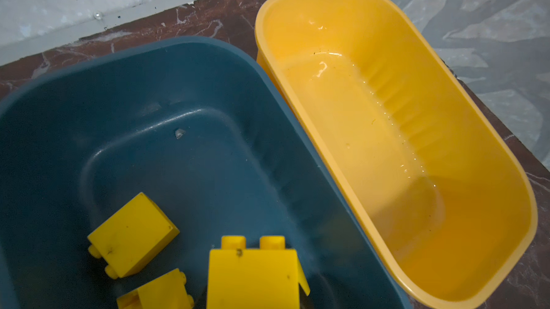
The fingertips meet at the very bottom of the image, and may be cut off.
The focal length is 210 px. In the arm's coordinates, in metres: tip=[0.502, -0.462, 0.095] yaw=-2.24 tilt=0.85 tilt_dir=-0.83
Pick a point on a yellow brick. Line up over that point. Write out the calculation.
Yellow brick: pixel (252, 274)
Where the gripper would land: (251, 296)
Offset right in the picture ≈ -0.005 m
Offset up in the picture ≈ 0.009 m
Picture right, in the arm's axes = (cos(yaw), sin(yaw)) = (cos(-2.24), sin(-2.24)) = (-0.620, -0.784)
Picture up, in the arm's axes = (-sin(yaw), cos(yaw)) = (0.784, -0.620)
Move = offset right * picture right + offset up * picture up = -0.005 * (-0.620, -0.784) + 0.009 * (0.784, -0.620) = (0.010, -0.002) m
Target = tip + move = (0.502, -0.462) + (0.010, -0.002) = (0.512, -0.464) m
Length of the move = sqrt(0.010^2 + (-0.002)^2) = 0.010 m
Lined up already (within 0.02 m)? 0.010 < 0.02, so yes
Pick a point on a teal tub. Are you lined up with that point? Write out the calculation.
Teal tub: pixel (54, 121)
Where the gripper would land: (251, 296)
Offset right in the picture ≈ -0.119 m
Offset up in the picture ≈ 0.089 m
Picture right, in the arm's axes = (cos(yaw), sin(yaw)) = (cos(-2.24), sin(-2.24)) = (-0.620, -0.784)
Picture up, in the arm's axes = (-sin(yaw), cos(yaw)) = (0.784, -0.620)
Move = offset right * picture right + offset up * picture up = -0.119 * (-0.620, -0.784) + 0.089 * (0.784, -0.620) = (0.144, 0.038) m
Target = tip + move = (0.502, -0.462) + (0.144, 0.038) = (0.646, -0.424) m
Length of the move = sqrt(0.144^2 + 0.038^2) = 0.149 m
Lined up (within 0.02 m)? 0.149 >= 0.02, so no
